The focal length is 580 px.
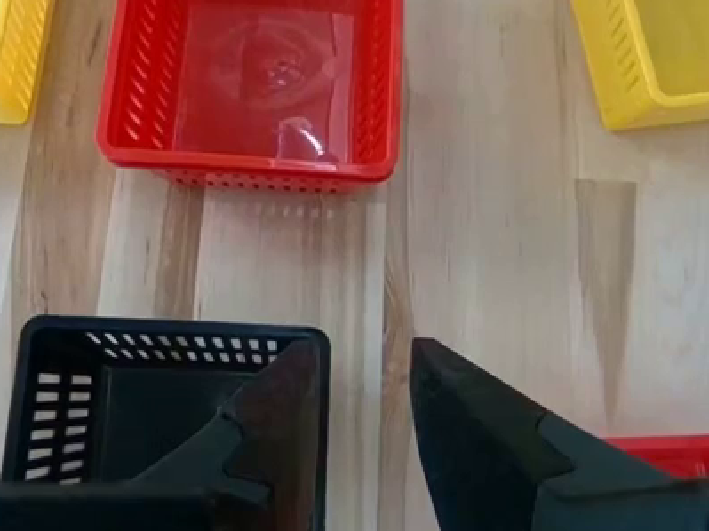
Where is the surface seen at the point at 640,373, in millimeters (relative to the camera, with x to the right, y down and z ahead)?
(135, 51, 279)

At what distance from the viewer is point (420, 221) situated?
0.286 meters

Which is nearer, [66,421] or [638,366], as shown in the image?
[66,421]

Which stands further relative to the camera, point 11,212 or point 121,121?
point 11,212

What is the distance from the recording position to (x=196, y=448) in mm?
64

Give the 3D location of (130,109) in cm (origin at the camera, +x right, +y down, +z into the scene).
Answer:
(-9.3, -6.5, 23.2)

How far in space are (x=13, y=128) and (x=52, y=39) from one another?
5.2 centimetres

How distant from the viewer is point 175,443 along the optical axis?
0.251 m

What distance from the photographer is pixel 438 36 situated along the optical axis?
0.310 metres

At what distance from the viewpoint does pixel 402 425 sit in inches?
10.36

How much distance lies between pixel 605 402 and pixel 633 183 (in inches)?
4.40

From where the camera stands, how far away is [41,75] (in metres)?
0.284

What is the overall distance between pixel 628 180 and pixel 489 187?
0.072 m

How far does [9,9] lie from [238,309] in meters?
0.163

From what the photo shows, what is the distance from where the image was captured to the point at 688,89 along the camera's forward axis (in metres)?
0.316

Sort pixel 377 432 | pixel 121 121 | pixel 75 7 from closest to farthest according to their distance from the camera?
pixel 121 121 < pixel 377 432 < pixel 75 7

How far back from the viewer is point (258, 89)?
290 millimetres
